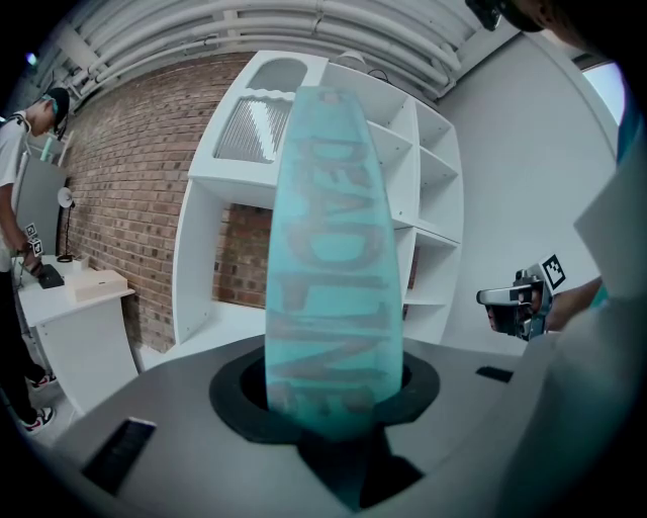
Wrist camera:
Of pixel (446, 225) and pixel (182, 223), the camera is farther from pixel (446, 225).
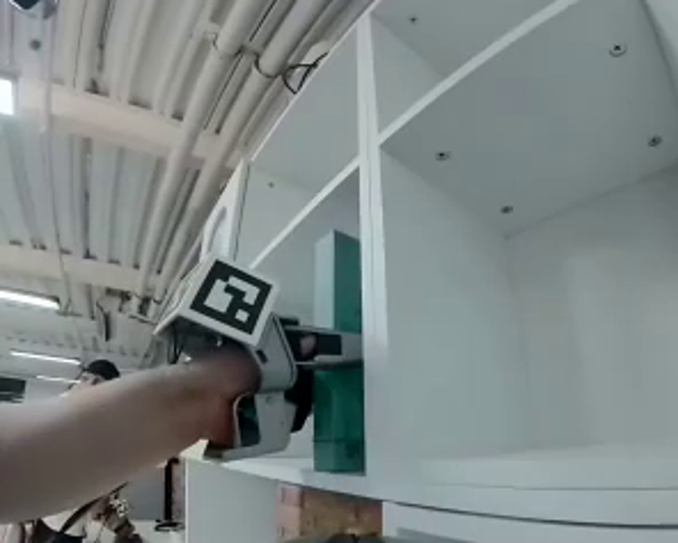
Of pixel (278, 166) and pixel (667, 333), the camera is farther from pixel (278, 166).
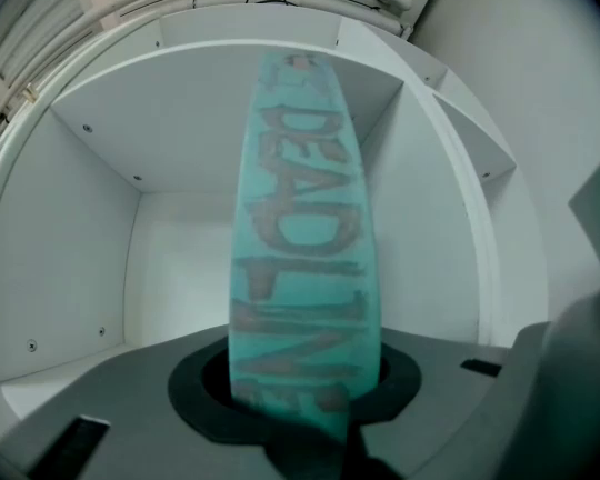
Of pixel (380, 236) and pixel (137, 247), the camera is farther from pixel (137, 247).
